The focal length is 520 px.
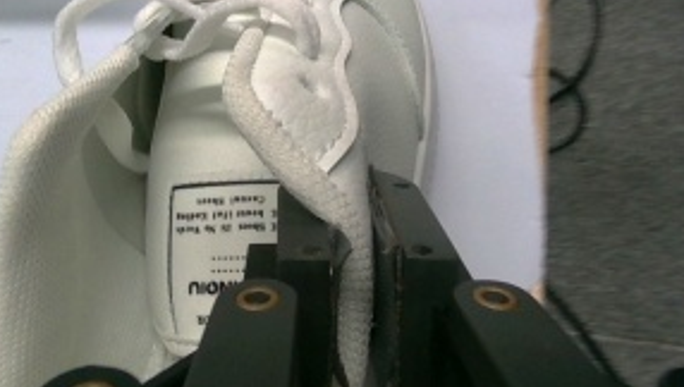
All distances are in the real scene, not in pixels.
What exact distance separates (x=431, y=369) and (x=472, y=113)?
149mm

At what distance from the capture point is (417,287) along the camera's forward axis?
79mm

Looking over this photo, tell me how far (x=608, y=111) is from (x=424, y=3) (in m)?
1.005

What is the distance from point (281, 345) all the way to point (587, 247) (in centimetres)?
106.9

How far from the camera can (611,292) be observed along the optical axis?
3.249ft

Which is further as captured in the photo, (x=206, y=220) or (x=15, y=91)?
(x=15, y=91)

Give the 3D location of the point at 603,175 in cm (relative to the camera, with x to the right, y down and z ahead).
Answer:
(50.8, -3.6, 105.8)

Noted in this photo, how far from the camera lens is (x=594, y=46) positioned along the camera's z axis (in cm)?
115.0

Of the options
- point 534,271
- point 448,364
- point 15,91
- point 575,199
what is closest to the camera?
point 448,364

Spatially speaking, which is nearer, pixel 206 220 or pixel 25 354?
pixel 25 354

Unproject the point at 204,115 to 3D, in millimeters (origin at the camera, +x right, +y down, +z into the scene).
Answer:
(-34, -19, 126)

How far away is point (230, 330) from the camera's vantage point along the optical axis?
0.064m

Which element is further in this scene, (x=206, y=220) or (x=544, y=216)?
(x=544, y=216)

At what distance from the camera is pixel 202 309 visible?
0.385 ft

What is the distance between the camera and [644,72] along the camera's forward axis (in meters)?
1.115

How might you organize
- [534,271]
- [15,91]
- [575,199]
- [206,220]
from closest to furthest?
[206,220] → [534,271] → [15,91] → [575,199]

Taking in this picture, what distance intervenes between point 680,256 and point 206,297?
1089mm

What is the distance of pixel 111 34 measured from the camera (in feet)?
0.813

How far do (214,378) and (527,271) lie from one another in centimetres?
15.4

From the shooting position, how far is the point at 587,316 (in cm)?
98.4

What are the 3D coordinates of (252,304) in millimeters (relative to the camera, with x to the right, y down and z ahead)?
(-12, 15, 71)

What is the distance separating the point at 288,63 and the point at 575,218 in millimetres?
1036

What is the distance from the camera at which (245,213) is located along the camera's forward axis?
4.64 inches
